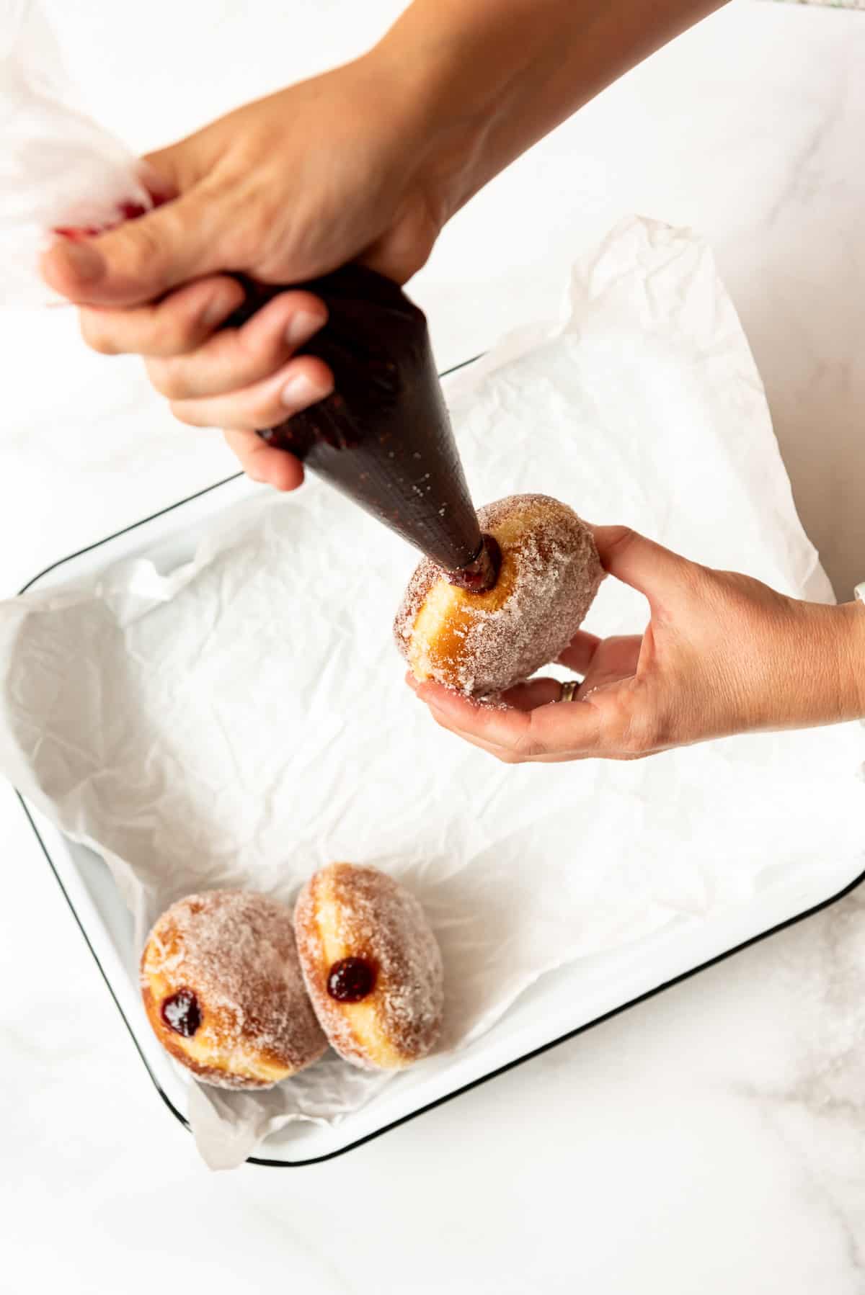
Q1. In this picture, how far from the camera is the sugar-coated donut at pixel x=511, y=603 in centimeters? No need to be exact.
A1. 53cm

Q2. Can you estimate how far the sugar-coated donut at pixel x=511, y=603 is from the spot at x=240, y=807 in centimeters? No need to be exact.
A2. 23cm

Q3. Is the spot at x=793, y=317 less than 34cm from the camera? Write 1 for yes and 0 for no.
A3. 0

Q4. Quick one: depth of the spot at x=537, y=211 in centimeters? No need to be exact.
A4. 76cm

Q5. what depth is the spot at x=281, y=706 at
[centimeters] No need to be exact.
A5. 71cm

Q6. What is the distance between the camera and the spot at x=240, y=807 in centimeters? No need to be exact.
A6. 70cm

